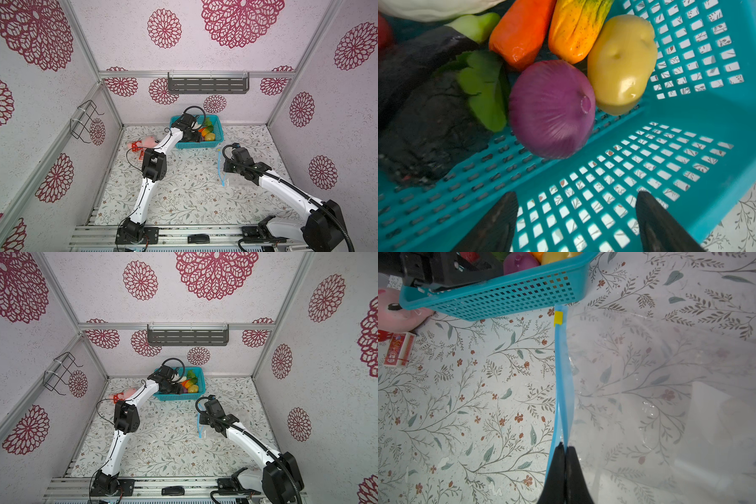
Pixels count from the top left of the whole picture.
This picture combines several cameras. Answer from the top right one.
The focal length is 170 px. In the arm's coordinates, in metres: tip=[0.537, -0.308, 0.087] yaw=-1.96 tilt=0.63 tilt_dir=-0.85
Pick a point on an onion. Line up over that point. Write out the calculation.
Onion: pixel (552, 110)
Going straight down, the gripper lands at: (548, 165)
Gap right in the picture ≈ -0.010 m, ignoring height (the point only appears right of the landing spot because of the viewpoint)
Gap up in the picture ≈ 0.048 m
Picture right, in the arm's axes = (cos(yaw), sin(yaw)) = (cos(-1.96), sin(-1.96)) = (-0.379, -0.925)
Picture up, in the arm's axes = (-sin(yaw), cos(yaw)) = (0.925, -0.379)
Move = gap right × picture right + gap up × picture up = -0.010 × (-0.379, -0.925) + 0.048 × (0.925, -0.379) = (0.048, -0.009) m
New position = tip + move = (0.537, -0.308) + (0.048, -0.009) = (0.585, -0.317) m
Length of the move = √(0.048² + (-0.009)²) = 0.049 m
Already lined up (within 0.02 m)? 0.049 ≥ 0.02, so no
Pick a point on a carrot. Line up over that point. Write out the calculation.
Carrot: pixel (528, 17)
Going straight down, the gripper lands at: (548, 165)
Gap right in the picture ≈ -0.025 m
Gap up in the picture ≈ 0.112 m
Picture right, in the arm's axes = (cos(yaw), sin(yaw)) = (cos(-1.96), sin(-1.96)) = (-0.379, -0.925)
Picture up, in the arm's axes = (-sin(yaw), cos(yaw)) = (0.925, -0.379)
Move = gap right × picture right + gap up × picture up = -0.025 × (-0.379, -0.925) + 0.112 × (0.925, -0.379) = (0.113, -0.019) m
New position = tip + move = (0.537, -0.308) + (0.113, -0.019) = (0.650, -0.327) m
Length of the move = √(0.113² + (-0.019)²) = 0.115 m
Already lined up (within 0.02 m)? 0.115 ≥ 0.02, so no
